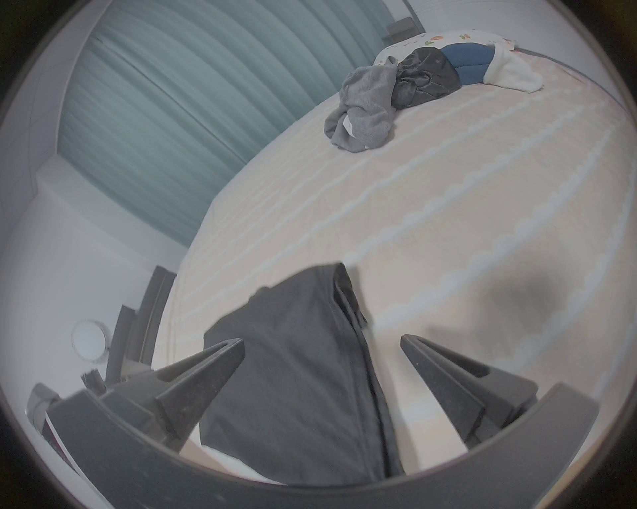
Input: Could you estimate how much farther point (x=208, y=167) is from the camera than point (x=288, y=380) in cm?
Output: 122.2
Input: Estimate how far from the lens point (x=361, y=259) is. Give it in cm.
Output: 18.1
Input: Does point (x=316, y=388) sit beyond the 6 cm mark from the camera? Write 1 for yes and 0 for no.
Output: 1
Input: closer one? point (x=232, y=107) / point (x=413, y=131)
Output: point (x=413, y=131)
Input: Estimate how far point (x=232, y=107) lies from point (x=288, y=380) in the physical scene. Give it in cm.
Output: 166.6
